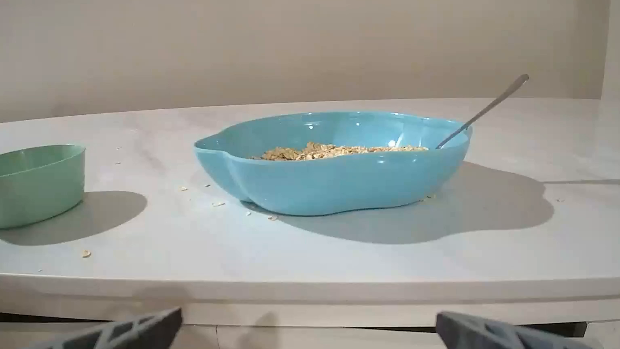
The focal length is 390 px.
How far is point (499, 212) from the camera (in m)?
0.29
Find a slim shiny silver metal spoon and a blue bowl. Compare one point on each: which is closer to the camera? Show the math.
Slim shiny silver metal spoon: at (523, 78), depth ≈ 106.1 cm
Blue bowl: at (361, 179), depth ≈ 26.8 cm
Depths: 26.8 < 106.1
Answer: blue bowl
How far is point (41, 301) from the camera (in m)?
0.23
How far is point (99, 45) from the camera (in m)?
1.10
